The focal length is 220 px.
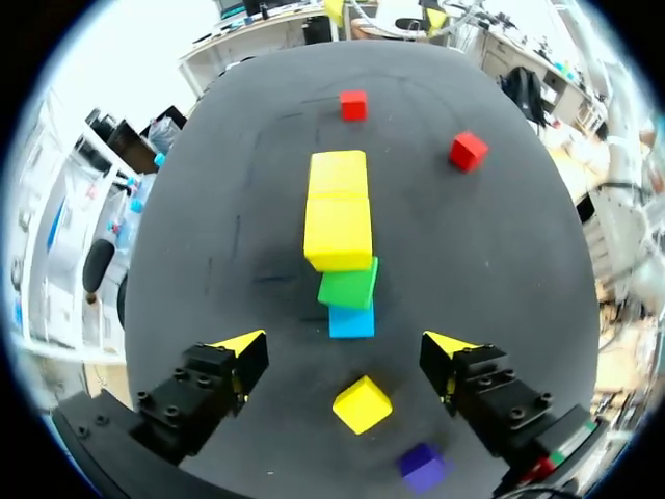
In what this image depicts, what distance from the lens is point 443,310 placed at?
16.7cm

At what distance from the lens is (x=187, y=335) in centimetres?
17.6

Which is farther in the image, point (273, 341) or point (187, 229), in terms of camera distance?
point (187, 229)

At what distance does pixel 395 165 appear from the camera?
0.712ft

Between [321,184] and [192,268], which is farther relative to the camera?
[192,268]

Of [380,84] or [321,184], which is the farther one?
[380,84]

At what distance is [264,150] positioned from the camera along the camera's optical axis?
0.797ft

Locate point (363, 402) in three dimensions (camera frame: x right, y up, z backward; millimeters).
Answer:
(14, -100, -123)

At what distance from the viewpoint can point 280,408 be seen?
151 mm

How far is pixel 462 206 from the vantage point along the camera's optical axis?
0.643ft

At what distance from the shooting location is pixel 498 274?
6.71 inches

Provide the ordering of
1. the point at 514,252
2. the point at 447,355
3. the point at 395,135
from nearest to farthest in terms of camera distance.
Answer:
the point at 447,355
the point at 514,252
the point at 395,135

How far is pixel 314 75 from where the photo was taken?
0.306 meters

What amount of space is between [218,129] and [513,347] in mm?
490

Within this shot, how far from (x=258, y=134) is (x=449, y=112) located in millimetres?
279

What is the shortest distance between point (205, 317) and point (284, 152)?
0.676 ft

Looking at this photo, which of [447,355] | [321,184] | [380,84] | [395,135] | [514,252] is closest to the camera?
[447,355]

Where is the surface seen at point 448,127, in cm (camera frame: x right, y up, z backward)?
(14.3, 17.2, -23.5)

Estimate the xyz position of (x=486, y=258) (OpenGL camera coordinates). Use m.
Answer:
(0.137, -0.004, -0.177)

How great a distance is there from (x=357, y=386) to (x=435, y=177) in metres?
0.211

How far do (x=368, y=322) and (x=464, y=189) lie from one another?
0.569 feet

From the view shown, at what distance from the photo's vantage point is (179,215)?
8.88 inches

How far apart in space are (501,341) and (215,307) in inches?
10.78
